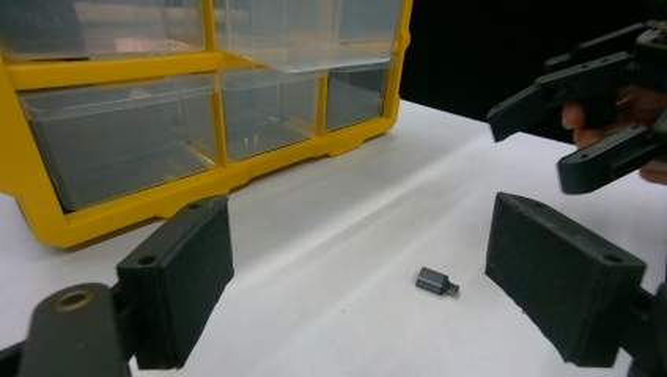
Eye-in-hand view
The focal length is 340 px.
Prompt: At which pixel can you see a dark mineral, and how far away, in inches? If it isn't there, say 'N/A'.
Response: N/A

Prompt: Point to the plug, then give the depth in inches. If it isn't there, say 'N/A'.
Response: (436, 281), 8.8 in

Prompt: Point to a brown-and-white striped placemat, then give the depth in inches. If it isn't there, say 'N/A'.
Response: N/A

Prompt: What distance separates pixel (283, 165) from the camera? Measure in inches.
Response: 13.6

